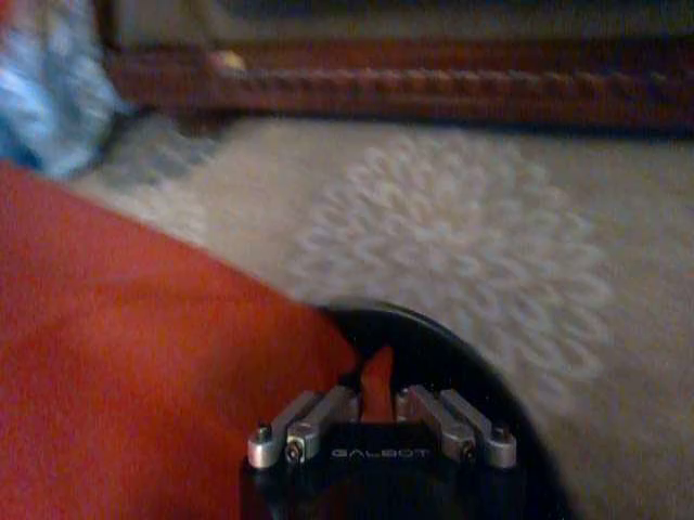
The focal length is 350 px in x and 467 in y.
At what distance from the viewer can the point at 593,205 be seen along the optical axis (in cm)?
52.4

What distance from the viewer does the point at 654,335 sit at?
1.383ft

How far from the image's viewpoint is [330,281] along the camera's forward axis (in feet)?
1.775

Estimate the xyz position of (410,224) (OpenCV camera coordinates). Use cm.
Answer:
(9.4, -5.1, 56.9)

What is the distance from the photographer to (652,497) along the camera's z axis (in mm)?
350

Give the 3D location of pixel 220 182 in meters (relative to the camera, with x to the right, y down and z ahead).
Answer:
(-0.260, -0.126, 0.703)

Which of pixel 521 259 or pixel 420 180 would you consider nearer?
pixel 521 259

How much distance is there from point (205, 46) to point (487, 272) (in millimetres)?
554

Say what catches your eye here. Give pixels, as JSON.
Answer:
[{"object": "trash bin", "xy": [477, 367]}]

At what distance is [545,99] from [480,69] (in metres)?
0.095

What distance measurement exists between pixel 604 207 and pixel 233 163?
2.151 feet

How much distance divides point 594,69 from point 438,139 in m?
0.247

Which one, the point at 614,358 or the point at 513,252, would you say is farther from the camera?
the point at 513,252

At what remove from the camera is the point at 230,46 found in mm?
609

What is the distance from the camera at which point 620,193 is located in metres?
0.524

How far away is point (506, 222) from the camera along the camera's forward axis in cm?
53.7

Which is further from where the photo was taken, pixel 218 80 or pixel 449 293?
pixel 218 80

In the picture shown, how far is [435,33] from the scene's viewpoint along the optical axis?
50.7 cm
